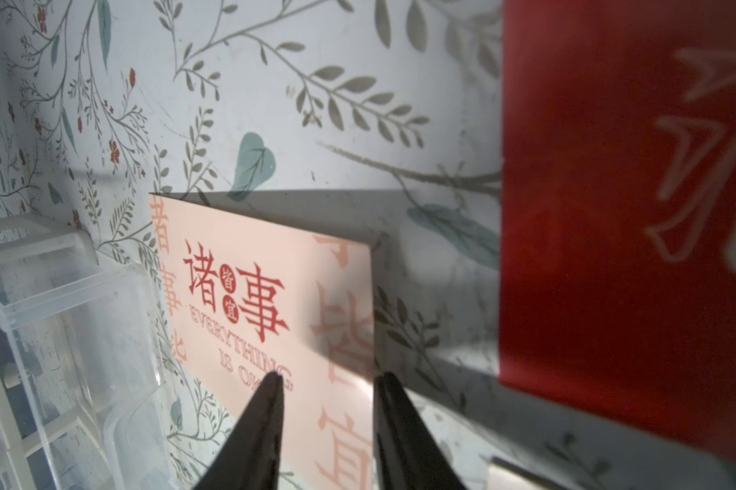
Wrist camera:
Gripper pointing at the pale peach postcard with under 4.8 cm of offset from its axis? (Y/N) Y
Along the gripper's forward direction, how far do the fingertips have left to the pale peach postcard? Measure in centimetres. 3.3 cm
